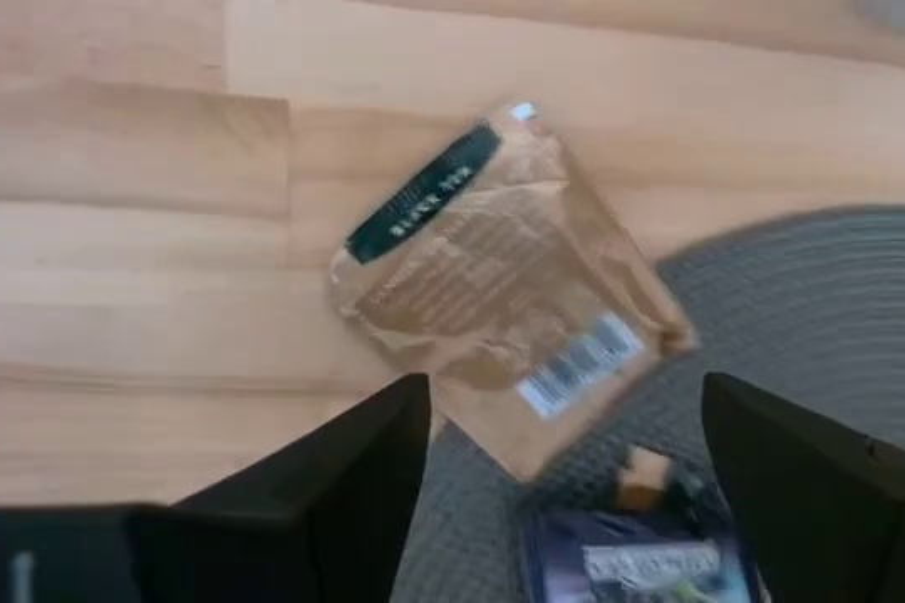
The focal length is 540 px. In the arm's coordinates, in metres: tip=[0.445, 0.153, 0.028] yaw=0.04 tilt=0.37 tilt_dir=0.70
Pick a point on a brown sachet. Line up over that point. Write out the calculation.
Brown sachet: pixel (500, 287)
Spot straight below the gripper: (533, 372)
Gap right in the picture ≈ -0.007 m
Gap up in the picture ≈ 0.020 m
Picture right, in the arm's axes = (cos(yaw), sin(yaw)) = (cos(0.04), sin(0.04)) = (0.999, 0.040)
Picture up, in the arm's axes = (-sin(yaw), cos(yaw)) = (-0.040, 0.999)
Move = gap right × picture right + gap up × picture up = -0.007 × (0.999, 0.040) + 0.020 × (-0.040, 0.999) = (-0.008, 0.020) m
Goal = tip + move = (0.445, 0.153) + (-0.008, 0.020) = (0.437, 0.173) m
Distance to move = √((-0.008)² + 0.020²) = 0.022 m
Already lined up (within 0.02 m)? 0.022 ≥ 0.02, so no
